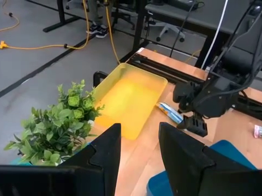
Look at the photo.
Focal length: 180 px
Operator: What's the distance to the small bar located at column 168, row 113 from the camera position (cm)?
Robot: about 60.2 centimeters
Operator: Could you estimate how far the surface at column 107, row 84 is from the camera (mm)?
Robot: about 629 millimeters
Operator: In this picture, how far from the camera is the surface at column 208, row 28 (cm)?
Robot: about 88.3 centimeters
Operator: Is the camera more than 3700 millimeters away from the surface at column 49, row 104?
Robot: no
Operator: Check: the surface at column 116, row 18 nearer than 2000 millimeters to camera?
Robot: no
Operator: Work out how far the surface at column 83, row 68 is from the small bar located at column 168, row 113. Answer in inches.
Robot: about 66.0 inches
